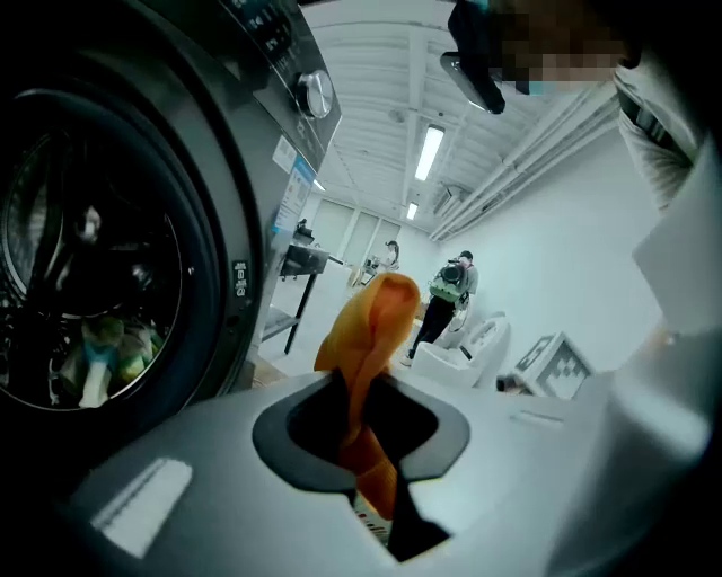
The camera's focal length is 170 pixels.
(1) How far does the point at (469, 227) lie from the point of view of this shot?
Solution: Somewhere near 10 ft.
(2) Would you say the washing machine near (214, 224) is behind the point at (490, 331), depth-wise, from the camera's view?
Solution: No
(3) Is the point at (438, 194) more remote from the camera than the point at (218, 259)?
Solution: Yes
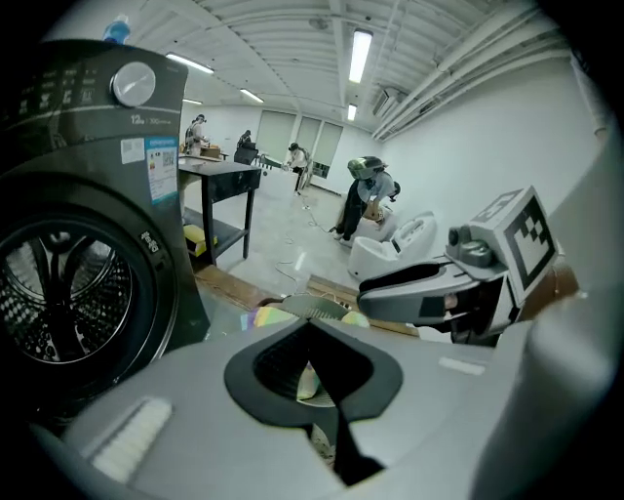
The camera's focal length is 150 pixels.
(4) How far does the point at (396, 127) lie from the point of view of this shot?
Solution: Somewhere near 9 ft.
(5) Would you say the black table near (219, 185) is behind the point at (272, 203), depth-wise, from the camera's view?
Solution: No
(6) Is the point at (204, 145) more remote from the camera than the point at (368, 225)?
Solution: Yes
